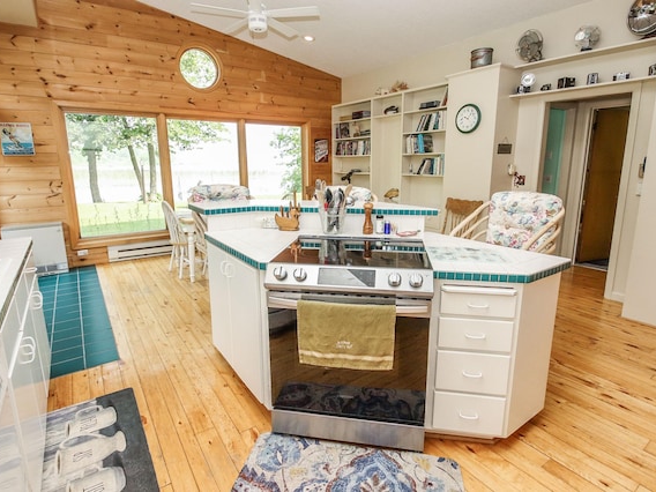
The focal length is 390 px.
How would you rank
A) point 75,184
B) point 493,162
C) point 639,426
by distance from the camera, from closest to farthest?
point 639,426, point 493,162, point 75,184

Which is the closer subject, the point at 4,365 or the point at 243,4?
the point at 4,365

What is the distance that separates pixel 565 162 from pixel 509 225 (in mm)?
2630

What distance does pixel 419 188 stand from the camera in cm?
564

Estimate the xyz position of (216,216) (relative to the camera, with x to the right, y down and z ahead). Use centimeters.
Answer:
(-72, -19, 251)

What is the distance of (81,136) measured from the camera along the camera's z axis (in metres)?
4.96

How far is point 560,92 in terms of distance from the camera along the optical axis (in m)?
3.84

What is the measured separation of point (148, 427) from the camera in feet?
6.54

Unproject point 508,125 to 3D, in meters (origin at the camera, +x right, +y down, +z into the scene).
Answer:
(2.01, -1.34, 4.26)

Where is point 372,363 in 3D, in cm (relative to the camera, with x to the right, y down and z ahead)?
(19, 49, 162)

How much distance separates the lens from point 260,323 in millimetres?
1860

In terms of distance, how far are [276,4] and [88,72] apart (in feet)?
8.04

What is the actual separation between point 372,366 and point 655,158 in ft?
9.67

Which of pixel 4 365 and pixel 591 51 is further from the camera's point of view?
pixel 591 51

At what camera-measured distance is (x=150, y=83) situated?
5.16m

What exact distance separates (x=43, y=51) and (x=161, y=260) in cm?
276

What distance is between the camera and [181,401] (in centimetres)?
222

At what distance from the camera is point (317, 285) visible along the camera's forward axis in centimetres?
164

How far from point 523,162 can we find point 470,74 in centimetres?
115

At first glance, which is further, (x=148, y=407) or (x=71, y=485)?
(x=148, y=407)

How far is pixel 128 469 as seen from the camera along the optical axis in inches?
67.6

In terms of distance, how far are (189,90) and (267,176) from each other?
1.74 m

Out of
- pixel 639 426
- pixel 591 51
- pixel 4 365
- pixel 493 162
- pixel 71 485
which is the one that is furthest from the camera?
pixel 493 162
